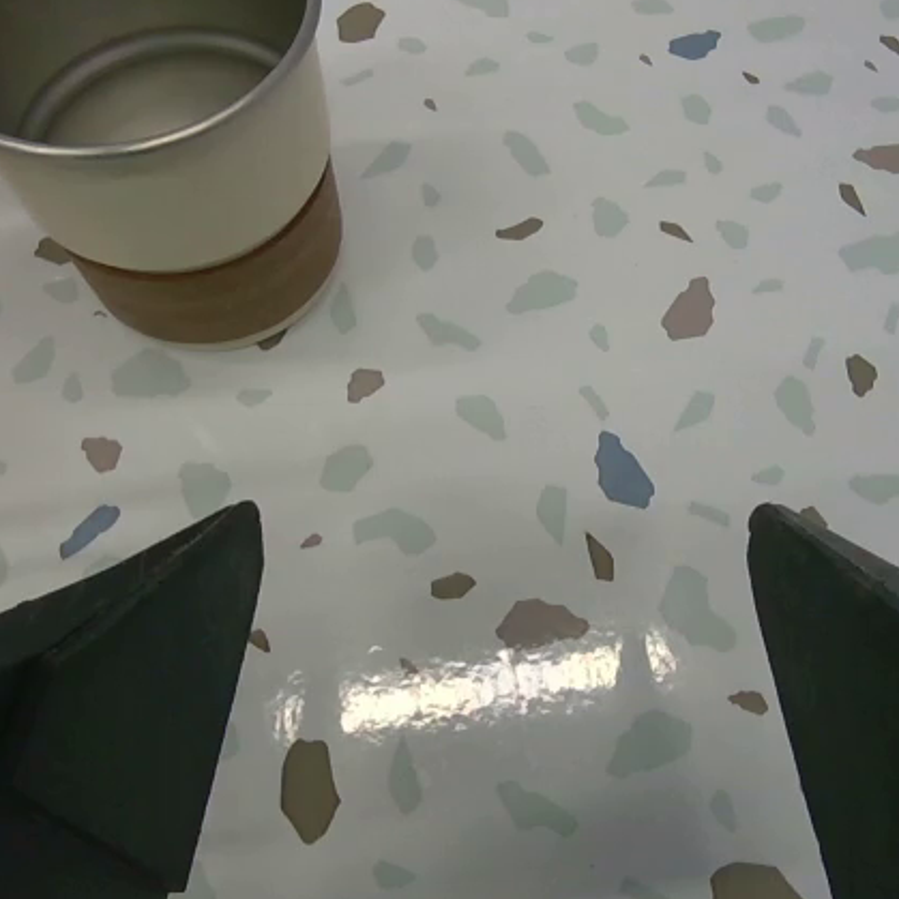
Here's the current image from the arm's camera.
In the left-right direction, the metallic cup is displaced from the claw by 0.093 m left.
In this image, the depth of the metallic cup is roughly 0.202 m.
